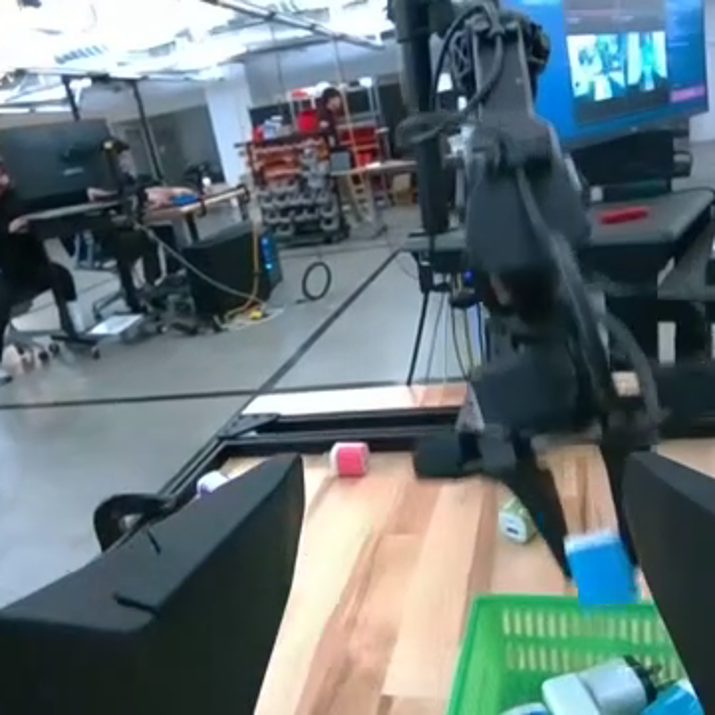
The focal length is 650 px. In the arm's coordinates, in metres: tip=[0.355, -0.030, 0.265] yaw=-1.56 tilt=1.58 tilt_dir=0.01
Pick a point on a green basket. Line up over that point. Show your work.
Green basket: pixel (537, 638)
Going straight down, the gripper lands: below the image
Gap right in the image ≈ 0.031 m
Gap up in the image ≈ 0.226 m
Image right, in the arm's axes = (cos(yaw), sin(yaw)) = (cos(-1.56), sin(-1.56)) = (0.011, -1.000)
Image up, in the arm's axes = (-sin(yaw), cos(yaw)) = (1.000, 0.011)
Move = gap right · image right + gap up · image up = 0.031 · (0.011, -1.000) + 0.226 · (1.000, 0.011) = (0.226, -0.029) m
New position = tip + move = (0.355, -0.030) + (0.226, -0.029) = (0.581, -0.059) m
Length of the move = √(0.226² + (-0.029)²) = 0.228 m
Lined up before the move (within 0.02 m)? 0.228 ≥ 0.02, so no
